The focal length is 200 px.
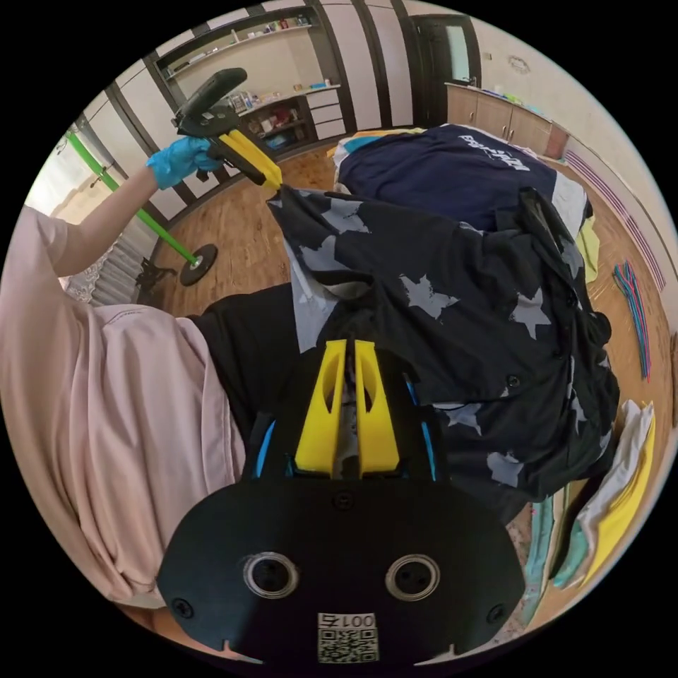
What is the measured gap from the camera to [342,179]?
0.46 meters

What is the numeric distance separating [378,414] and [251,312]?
16.8 centimetres

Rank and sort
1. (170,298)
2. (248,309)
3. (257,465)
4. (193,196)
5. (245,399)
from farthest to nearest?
(193,196), (170,298), (248,309), (245,399), (257,465)

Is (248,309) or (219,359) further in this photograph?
(248,309)

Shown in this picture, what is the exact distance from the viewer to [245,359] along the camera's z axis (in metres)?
0.17

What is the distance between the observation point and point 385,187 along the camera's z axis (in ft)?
1.13

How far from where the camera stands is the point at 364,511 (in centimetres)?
4.1

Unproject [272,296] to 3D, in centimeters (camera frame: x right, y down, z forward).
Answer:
(-7.4, -5.3, 20.6)

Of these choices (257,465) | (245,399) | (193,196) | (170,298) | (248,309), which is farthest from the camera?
(193,196)

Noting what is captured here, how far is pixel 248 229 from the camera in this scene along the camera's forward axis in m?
1.25

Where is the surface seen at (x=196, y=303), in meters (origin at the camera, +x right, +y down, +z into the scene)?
(-0.965, -0.278, 1.114)

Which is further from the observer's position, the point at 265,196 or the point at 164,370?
the point at 265,196

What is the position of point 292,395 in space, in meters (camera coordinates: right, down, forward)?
(-0.020, 0.022, 0.081)

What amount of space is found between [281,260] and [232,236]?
0.64 m

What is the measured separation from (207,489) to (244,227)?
5.539ft

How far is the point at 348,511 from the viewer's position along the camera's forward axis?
41 mm

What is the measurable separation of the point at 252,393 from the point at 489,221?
0.43 m

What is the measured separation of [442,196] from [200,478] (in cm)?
51.0

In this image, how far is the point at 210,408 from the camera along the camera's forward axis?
13.1 centimetres

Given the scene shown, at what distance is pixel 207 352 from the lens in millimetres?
152

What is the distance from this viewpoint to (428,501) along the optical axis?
4.2cm

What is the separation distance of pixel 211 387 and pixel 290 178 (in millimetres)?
2126
